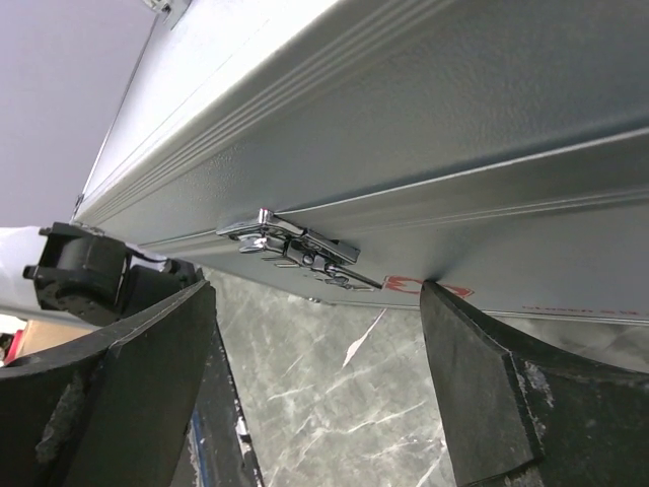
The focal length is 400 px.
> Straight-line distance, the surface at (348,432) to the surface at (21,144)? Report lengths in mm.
625 millimeters
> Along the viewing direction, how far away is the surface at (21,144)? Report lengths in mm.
570 millimeters
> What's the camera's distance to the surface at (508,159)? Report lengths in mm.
63 millimeters
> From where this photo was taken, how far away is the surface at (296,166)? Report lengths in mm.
82 millimeters
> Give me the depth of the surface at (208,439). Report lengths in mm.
335 millimeters
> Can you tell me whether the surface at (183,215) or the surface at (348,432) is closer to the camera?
the surface at (183,215)
